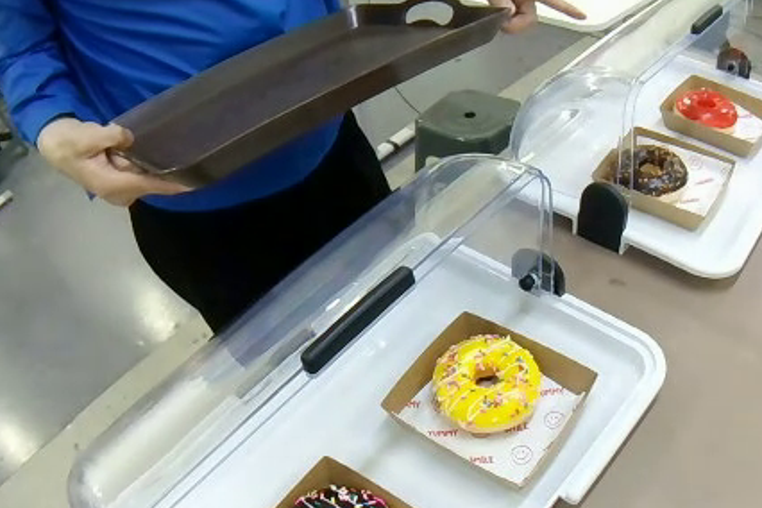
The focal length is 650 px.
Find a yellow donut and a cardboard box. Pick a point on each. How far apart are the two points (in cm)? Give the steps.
Yellow donut: pixel (487, 378), depth ≈ 55.8 cm
Cardboard box: pixel (571, 376), depth ≈ 55.7 cm
Difference across the image ≈ 7.4 cm
Depth difference = 55.8 - 55.7 = 0.1 cm
Straight-line distance = sqrt(difference across the image^2 + depth difference^2) = sqrt(7.4^2 + 0.1^2) = 7.4 cm
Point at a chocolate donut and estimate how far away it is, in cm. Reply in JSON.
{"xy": [651, 170], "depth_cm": 71.8}
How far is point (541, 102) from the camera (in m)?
0.618
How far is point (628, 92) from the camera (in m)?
0.569
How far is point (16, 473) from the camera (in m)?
1.413
